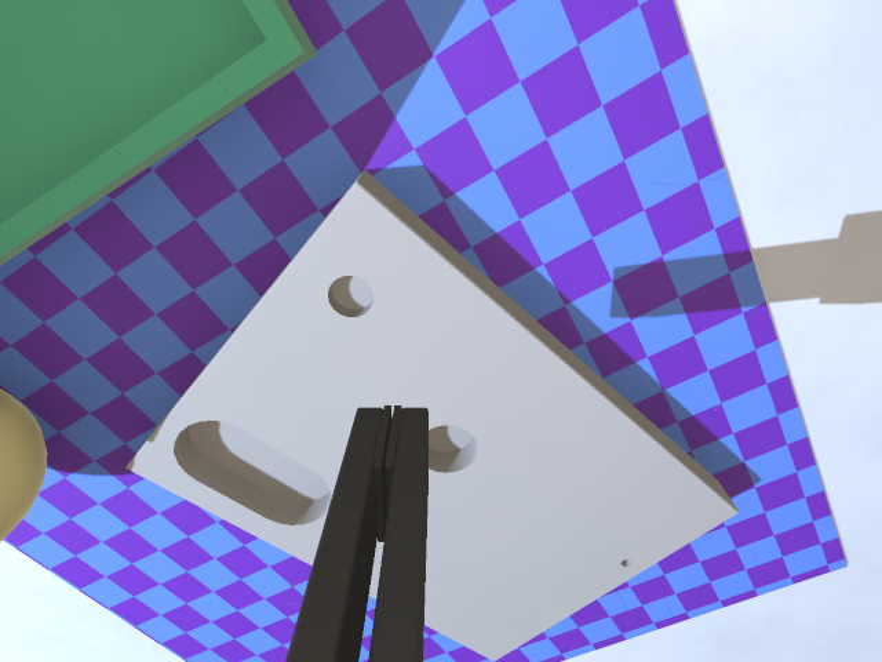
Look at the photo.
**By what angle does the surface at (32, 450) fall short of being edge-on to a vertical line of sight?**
Around 16 deg

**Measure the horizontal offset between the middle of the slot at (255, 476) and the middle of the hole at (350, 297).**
Around 8 cm

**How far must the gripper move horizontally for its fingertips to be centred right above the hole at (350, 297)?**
Around 2 cm

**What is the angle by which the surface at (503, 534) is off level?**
Around 0 deg

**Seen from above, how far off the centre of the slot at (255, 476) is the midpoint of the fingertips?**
Around 9 cm

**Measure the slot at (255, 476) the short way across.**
Around 3 cm

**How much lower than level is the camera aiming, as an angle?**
Around 62 deg

